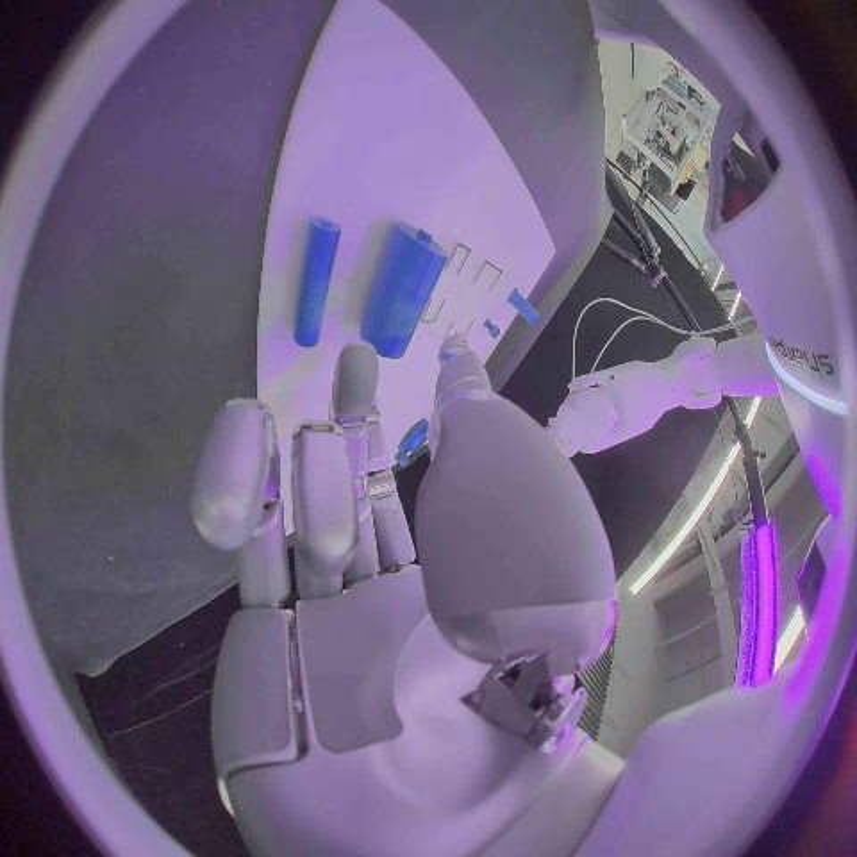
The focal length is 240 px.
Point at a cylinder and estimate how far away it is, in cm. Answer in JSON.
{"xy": [411, 263], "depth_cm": 10.9}
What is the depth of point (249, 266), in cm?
8.0
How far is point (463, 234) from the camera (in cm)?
15.7
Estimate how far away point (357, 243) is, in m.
0.108
